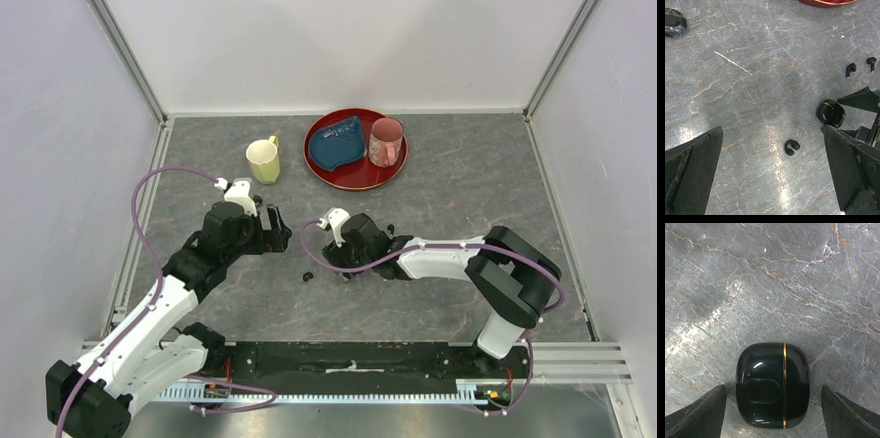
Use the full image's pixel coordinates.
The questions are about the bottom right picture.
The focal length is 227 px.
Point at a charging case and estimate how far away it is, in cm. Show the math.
Position in the image: (766, 373)
Edge pixels: (772, 342), (772, 428)
Size in pixels = 428 - 342 = 86 px
Real size ~ 5.1 cm
Distance = focal length * real size / size in pixels = 227 * 5.1 / 86 = 13.5 cm
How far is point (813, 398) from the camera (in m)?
0.15
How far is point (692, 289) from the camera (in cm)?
14.6
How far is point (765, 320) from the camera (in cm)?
14.7
